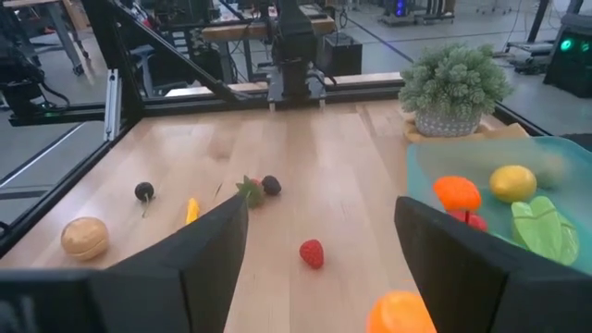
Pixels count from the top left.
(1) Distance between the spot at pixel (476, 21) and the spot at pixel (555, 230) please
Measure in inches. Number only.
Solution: 223
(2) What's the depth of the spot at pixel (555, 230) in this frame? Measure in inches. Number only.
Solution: 10
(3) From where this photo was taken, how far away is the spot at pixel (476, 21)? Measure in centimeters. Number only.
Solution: 469
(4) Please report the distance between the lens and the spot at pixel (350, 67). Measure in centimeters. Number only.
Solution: 253
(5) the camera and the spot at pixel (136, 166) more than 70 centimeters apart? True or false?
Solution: False
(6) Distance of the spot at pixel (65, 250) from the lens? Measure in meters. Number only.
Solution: 0.31
